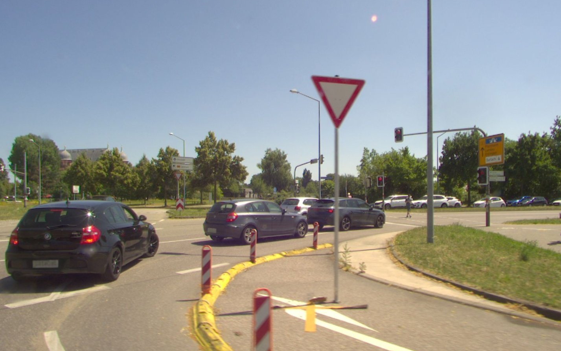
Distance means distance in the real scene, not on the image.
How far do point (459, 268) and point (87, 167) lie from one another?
246 feet

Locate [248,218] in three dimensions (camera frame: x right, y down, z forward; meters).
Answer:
(-1.01, 1.33, 12.20)

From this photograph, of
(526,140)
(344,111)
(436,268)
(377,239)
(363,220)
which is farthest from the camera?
(526,140)

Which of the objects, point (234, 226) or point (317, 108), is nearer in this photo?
point (317, 108)

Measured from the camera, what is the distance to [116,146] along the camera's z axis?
64215 millimetres

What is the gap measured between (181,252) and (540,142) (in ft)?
226

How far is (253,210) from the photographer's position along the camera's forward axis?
1258 cm

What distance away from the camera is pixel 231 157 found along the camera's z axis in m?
54.7

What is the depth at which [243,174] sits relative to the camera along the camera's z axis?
56.4 meters

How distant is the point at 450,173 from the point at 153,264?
54.6 metres

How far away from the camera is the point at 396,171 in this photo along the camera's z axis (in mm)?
51110

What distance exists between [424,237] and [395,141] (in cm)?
1497

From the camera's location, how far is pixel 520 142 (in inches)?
2254

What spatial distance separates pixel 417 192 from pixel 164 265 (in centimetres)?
5716

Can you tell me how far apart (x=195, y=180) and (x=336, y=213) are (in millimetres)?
41730

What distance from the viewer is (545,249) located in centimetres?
1178

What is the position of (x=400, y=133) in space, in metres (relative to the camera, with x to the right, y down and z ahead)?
(8.45, -2.78, 27.29)

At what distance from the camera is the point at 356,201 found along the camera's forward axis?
57.1m

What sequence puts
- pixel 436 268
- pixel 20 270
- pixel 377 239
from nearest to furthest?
pixel 20 270
pixel 436 268
pixel 377 239

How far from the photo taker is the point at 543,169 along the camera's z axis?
5762 centimetres

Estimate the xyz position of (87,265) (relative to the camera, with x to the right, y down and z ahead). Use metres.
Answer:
(-3.19, 1.43, 6.33)

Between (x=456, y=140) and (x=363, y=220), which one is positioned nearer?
(x=363, y=220)
